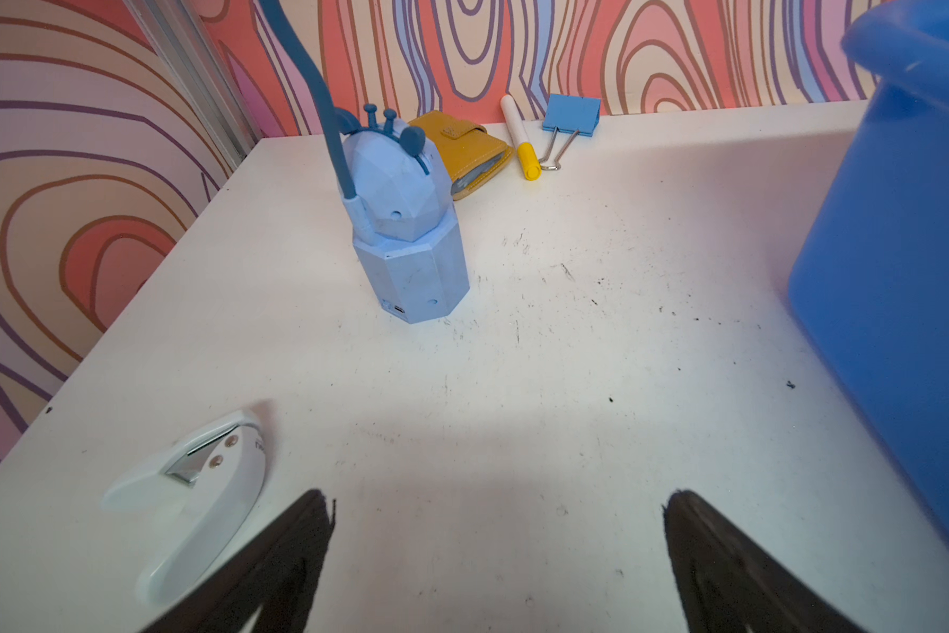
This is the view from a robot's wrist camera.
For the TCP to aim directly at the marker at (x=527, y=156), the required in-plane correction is three centimetres to the right and six centimetres up.
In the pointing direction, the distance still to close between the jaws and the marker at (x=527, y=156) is twenty-seven centimetres.
